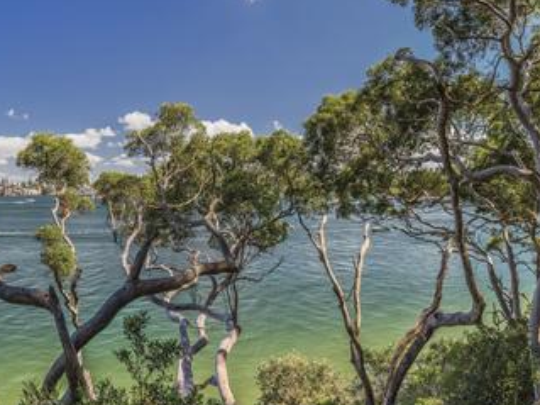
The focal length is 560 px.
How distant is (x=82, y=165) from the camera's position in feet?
42.7

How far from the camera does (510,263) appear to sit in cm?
1314

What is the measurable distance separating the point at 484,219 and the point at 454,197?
6.33 m

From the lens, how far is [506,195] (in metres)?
14.5

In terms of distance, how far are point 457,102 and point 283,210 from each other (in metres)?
5.58

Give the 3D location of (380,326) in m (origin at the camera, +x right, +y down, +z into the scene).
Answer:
(6.19, 7.00, 31.55)

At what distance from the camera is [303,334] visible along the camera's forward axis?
30.3m

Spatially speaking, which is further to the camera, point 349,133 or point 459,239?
point 349,133

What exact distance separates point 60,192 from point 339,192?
658 cm

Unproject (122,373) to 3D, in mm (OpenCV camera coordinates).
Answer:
(-6270, 7280, 23513)

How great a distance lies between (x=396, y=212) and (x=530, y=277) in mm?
33462

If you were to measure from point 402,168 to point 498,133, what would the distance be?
2.25m

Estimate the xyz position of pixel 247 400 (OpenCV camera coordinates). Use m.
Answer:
(-0.87, 7.78, 21.73)

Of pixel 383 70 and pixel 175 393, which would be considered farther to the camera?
pixel 383 70

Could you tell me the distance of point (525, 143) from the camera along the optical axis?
1192 centimetres

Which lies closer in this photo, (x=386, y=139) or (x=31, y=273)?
(x=386, y=139)

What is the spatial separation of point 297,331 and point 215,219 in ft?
57.7

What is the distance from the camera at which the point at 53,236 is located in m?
10.8

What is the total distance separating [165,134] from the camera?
14.3m

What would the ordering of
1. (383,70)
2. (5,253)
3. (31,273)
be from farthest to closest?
(5,253)
(31,273)
(383,70)

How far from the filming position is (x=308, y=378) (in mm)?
21287

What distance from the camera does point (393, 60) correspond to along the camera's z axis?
1188 centimetres

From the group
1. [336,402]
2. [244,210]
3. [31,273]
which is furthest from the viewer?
[31,273]
